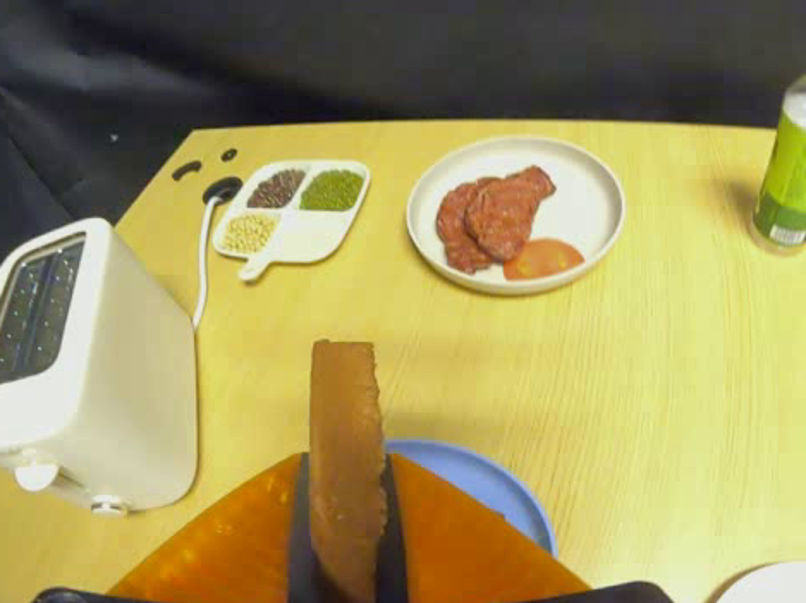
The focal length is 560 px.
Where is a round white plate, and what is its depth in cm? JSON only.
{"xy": [580, 217], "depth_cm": 49.5}
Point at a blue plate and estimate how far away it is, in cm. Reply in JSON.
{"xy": [495, 488], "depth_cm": 32.3}
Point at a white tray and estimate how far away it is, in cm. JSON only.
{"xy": [311, 231], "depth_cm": 57.2}
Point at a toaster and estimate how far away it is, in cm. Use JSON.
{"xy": [74, 411], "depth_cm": 29.2}
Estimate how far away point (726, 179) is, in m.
0.481
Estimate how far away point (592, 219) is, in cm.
48.7
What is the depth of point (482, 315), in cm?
45.6
